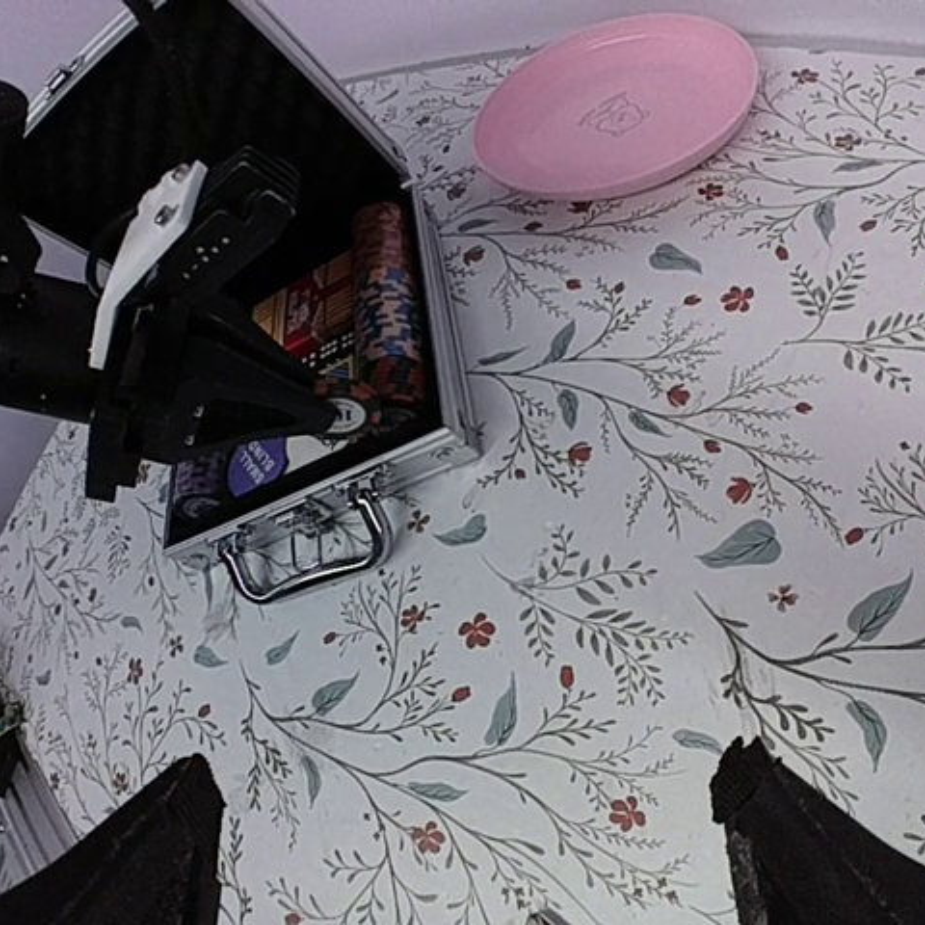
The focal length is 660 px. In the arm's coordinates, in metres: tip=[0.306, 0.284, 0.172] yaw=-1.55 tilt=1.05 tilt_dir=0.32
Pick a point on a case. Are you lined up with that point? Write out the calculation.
Case: at (419, 386)
Where the gripper would land if lowered straight down: (672, 790)
Error right in the image ≈ -0.087 m
Error up in the image ≈ 0.194 m
Image right, in the arm's axes = (cos(yaw), sin(yaw)) = (cos(-1.55), sin(-1.55)) = (0.021, -1.000)
Image up, in the arm's axes = (-sin(yaw), cos(yaw)) = (1.000, 0.021)
Move = error right * image right + error up * image up = -0.087 * (0.021, -1.000) + 0.194 * (1.000, 0.021) = (0.192, 0.091) m
Goal = tip + move = (0.306, 0.284) + (0.192, 0.091) = (0.498, 0.375) m
Length of the move = sqrt(0.192^2 + 0.091^2) = 0.212 m
Lined up (within 0.02 m)? 0.212 >= 0.02, so no
